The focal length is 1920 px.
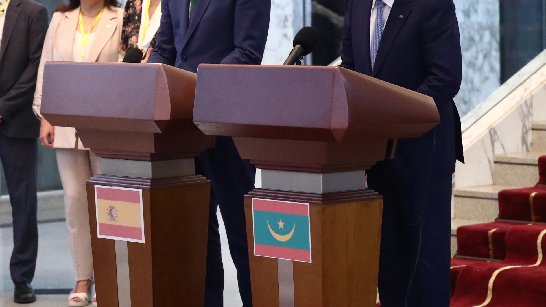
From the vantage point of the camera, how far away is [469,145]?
10.1m

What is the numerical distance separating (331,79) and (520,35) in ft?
22.3

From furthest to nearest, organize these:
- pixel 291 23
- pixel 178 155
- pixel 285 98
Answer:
pixel 291 23, pixel 178 155, pixel 285 98

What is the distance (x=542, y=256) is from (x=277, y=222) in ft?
13.6

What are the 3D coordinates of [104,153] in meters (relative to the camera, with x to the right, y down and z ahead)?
(-0.50, 0.00, 5.65)

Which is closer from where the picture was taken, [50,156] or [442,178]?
[442,178]

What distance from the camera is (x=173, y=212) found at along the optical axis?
18.0 feet

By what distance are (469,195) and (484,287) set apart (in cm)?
136

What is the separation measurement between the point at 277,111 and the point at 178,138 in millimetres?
1063

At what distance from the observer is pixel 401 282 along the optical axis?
6.12 metres

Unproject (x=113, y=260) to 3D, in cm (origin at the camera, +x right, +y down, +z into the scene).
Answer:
(-46, 31, 549)

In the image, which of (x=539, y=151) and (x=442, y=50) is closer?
(x=442, y=50)

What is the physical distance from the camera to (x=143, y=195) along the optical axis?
5.37 meters

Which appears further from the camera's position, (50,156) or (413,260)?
(50,156)

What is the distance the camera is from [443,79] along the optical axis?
228 inches

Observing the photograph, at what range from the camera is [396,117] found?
4.70 meters

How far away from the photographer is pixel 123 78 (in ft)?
17.2

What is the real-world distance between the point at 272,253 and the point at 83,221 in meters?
4.79

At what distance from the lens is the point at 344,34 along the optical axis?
640 cm

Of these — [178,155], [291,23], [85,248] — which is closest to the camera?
[178,155]

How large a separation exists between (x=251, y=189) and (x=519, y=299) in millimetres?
2409

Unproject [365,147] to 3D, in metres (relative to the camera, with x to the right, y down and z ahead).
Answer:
(0.23, -0.02, 4.83)

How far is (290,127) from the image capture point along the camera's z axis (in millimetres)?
4501
